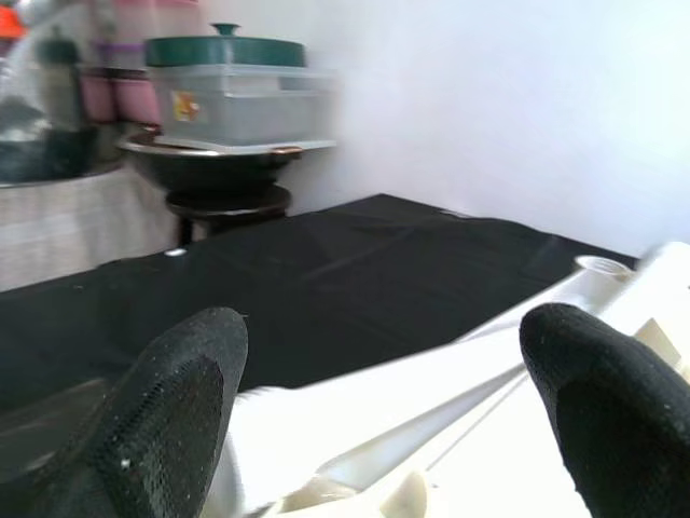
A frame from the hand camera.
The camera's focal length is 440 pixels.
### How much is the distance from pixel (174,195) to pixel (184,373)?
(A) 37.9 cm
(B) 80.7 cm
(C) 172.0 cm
B

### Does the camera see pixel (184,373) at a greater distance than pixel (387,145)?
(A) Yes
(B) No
B

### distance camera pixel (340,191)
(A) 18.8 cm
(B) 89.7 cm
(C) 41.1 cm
B

